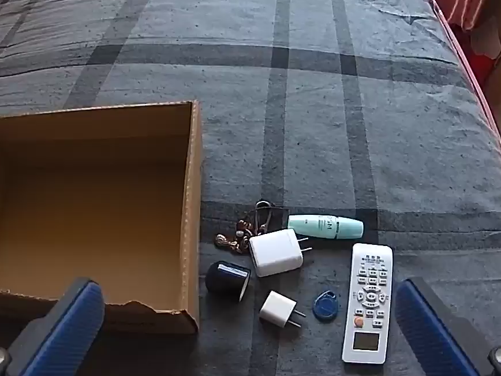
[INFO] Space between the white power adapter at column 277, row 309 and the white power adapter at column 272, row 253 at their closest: 0.022 m
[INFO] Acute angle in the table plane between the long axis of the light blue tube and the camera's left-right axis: 7 deg
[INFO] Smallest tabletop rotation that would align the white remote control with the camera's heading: 9 deg
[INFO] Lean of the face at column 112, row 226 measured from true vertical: 90 deg
